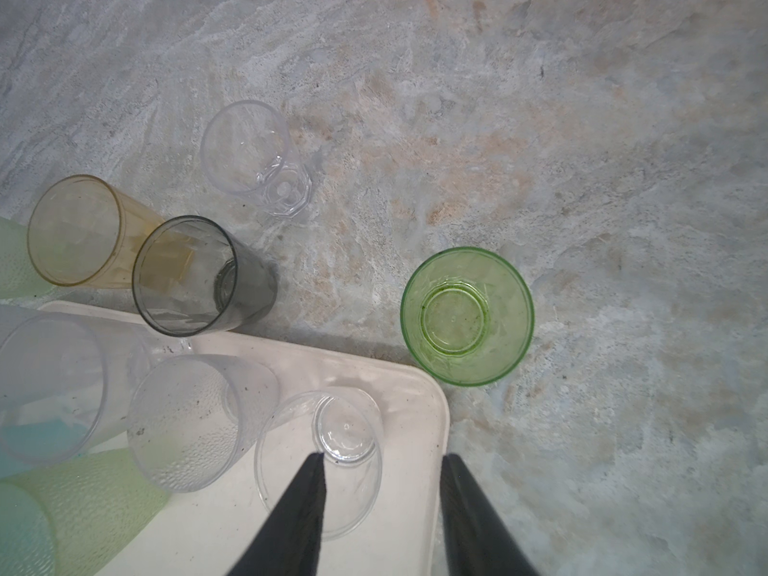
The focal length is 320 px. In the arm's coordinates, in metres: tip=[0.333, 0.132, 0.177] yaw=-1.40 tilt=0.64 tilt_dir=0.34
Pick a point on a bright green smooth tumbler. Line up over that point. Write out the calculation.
Bright green smooth tumbler: at (466, 301)
Spot straight below the gripper: (406, 391)
Gap right in the image ≈ 0.049 m
Gap up in the image ≈ 0.066 m
Image right, in the arm's axes = (cos(yaw), sin(yaw)) = (cos(-1.40), sin(-1.40)) = (0.170, -0.985)
Image up, in the arm's axes = (-sin(yaw), cos(yaw)) = (0.985, 0.170)
Move = gap right × image right + gap up × image up = 0.049 × (0.170, -0.985) + 0.066 × (0.985, 0.170) = (0.073, -0.037) m
New position = tip + move = (0.333, 0.132) + (0.073, -0.037) = (0.406, 0.095) m
Length of the move = √(0.073² + (-0.037)²) = 0.082 m
Lined up to begin with (within 0.02 m)? 0.082 ≥ 0.02, so no
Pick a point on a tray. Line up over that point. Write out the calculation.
Tray: at (204, 529)
Spot straight below the gripper: (406, 391)
Gap right in the image ≈ -0.164 m
Gap up in the image ≈ -0.105 m
Image right, in the arm's axes = (cos(yaw), sin(yaw)) = (cos(-1.40), sin(-1.40)) = (0.170, -0.985)
Image up, in the arm's axes = (-sin(yaw), cos(yaw)) = (0.985, 0.170)
Move = gap right × image right + gap up × image up = -0.164 × (0.170, -0.985) + (-0.105) × (0.985, 0.170) = (-0.131, 0.144) m
New position = tip + move = (0.333, 0.132) + (-0.131, 0.144) = (0.202, 0.276) m
Length of the move = √((-0.131)² + 0.144²) = 0.195 m
Lined up to begin with (within 0.02 m)? 0.195 ≥ 0.02, so no
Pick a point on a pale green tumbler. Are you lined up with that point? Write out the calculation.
Pale green tumbler: at (50, 521)
Spot straight below the gripper: (406, 391)
Gap right in the image ≈ -0.189 m
Gap up in the image ≈ -0.055 m
Image right, in the arm's axes = (cos(yaw), sin(yaw)) = (cos(-1.40), sin(-1.40)) = (0.170, -0.985)
Image up, in the arm's axes = (-sin(yaw), cos(yaw)) = (0.985, 0.170)
Move = gap right × image right + gap up × image up = -0.189 × (0.170, -0.985) + (-0.055) × (0.985, 0.170) = (-0.086, 0.177) m
New position = tip + move = (0.333, 0.132) + (-0.086, 0.177) = (0.247, 0.309) m
Length of the move = √((-0.086)² + 0.177²) = 0.197 m
Lined up (within 0.02 m)? 0.197 ≥ 0.02, so no
